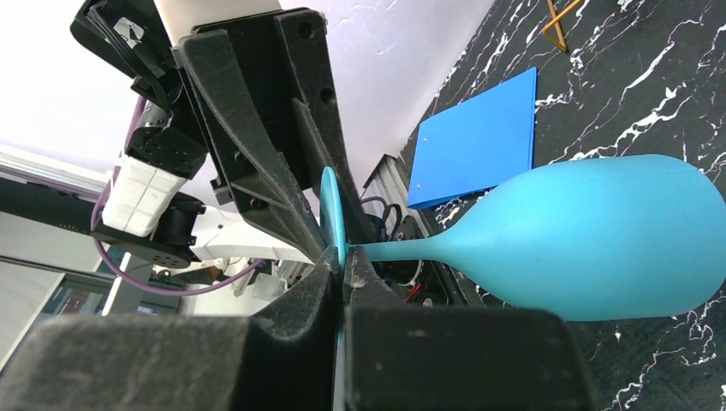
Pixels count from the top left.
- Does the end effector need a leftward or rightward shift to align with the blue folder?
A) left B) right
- B
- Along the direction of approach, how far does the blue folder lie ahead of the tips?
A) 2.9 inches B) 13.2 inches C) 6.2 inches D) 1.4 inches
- B
